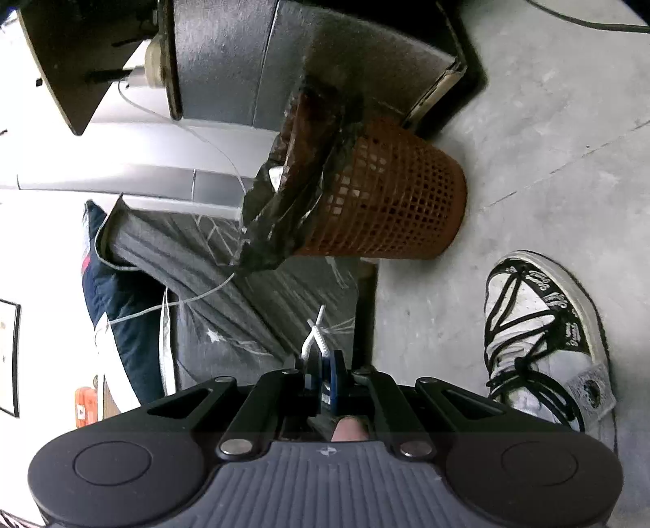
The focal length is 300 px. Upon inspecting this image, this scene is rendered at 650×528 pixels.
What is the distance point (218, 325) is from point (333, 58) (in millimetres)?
464

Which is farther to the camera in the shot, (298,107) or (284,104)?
(284,104)

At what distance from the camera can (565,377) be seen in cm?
16.5

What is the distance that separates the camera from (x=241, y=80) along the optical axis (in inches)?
14.97

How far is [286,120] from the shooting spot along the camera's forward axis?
0.457 m

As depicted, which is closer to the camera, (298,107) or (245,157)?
(298,107)

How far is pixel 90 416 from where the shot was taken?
0.856 meters

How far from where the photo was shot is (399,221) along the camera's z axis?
372 mm

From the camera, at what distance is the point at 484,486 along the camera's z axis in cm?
4.0

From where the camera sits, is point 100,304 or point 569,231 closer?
point 569,231

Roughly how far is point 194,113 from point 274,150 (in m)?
0.172

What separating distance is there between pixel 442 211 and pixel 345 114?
184mm

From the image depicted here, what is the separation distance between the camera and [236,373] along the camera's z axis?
491 millimetres

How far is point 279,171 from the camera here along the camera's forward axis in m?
0.334

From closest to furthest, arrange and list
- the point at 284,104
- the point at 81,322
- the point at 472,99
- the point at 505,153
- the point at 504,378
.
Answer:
the point at 504,378 < the point at 505,153 < the point at 472,99 < the point at 284,104 < the point at 81,322

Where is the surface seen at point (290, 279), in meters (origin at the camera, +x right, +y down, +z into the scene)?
(-0.064, -0.014, 0.571)

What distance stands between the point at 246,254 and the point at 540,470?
335mm

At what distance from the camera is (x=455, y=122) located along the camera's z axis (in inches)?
16.32

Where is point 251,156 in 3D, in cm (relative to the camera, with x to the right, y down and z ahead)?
(-26.8, -47.9, 101.3)

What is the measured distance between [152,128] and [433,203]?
1069 mm

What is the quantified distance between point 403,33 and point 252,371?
577 millimetres

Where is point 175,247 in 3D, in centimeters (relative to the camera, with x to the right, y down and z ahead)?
(-26.9, -7.1, 49.5)

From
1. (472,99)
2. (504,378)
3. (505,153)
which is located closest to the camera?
(504,378)
